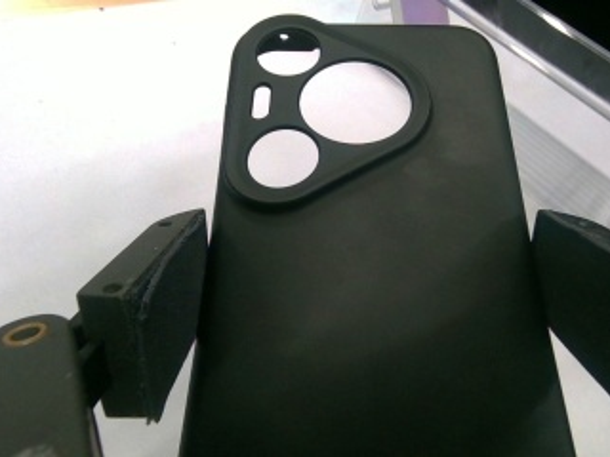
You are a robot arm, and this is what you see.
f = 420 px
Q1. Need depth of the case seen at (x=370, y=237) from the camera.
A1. Close to 8.3 cm.

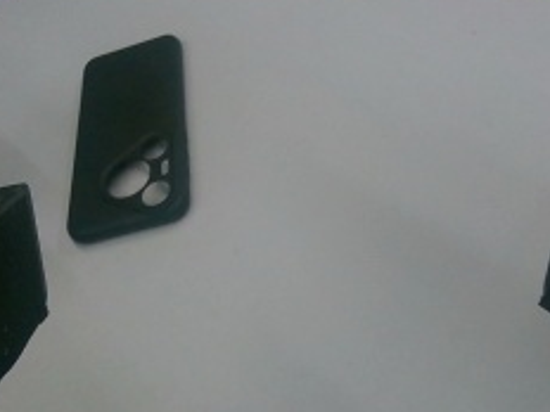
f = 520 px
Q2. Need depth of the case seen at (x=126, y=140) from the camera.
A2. Close to 33.0 cm.

